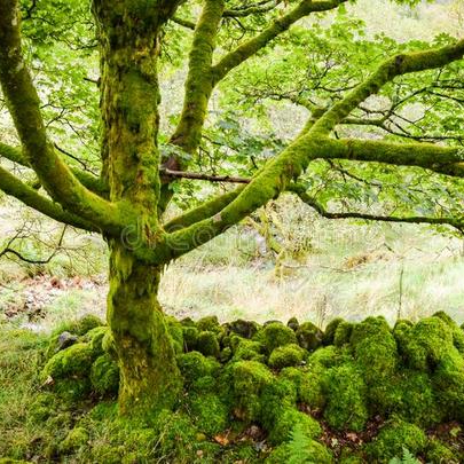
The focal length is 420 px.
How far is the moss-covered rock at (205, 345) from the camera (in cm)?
402.3
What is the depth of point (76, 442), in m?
3.11
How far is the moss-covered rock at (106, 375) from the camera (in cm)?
369.7
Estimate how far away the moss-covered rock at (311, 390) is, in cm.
336.7
